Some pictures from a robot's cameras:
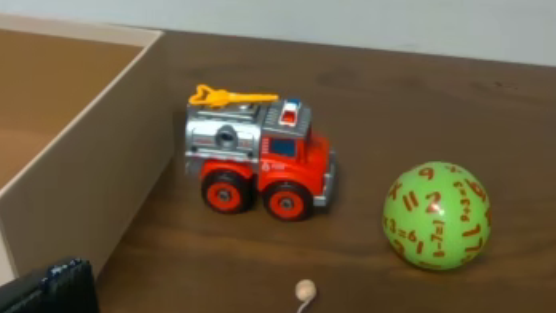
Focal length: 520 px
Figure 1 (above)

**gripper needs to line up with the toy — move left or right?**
right

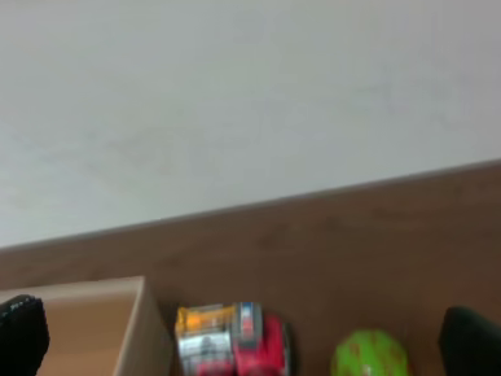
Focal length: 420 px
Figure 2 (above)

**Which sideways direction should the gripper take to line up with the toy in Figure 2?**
right

